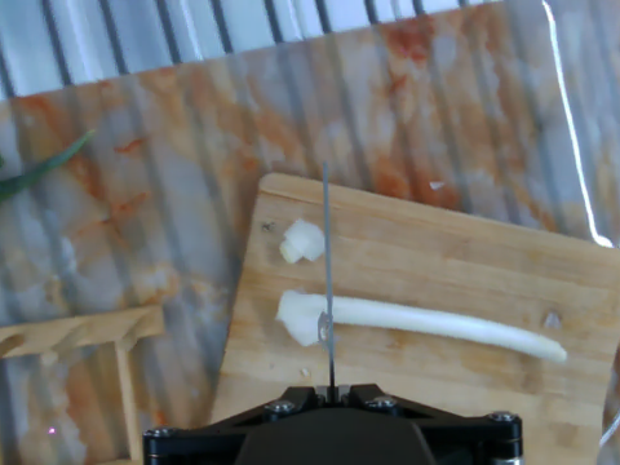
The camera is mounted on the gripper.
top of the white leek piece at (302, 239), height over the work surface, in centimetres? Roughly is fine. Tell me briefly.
It reaches 3cm.
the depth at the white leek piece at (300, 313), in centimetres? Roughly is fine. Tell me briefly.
About 44cm.
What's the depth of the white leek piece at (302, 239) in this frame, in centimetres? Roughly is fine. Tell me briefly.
The depth is 44cm.
